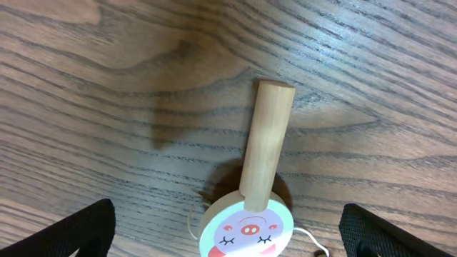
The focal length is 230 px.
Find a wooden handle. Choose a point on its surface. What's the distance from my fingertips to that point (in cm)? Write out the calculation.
Where the fingertips would meet: at (227, 211), depth ≈ 9.5 cm
Wooden handle: at (275, 95), depth ≈ 9.8 cm
Forward = object depth - fingertip depth = 9.8 - 9.5 = 0.3 cm
Right of the fingertips ≈ 2.0 cm
Down from the fingertips ≈ -4.8 cm
Distance = √(forward² + right² + down²) = √(0.3² + 2.0² + (-4.8)²) = 5.2 cm
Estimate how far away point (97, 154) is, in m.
0.128
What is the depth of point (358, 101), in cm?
11.0
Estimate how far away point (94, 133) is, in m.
0.124
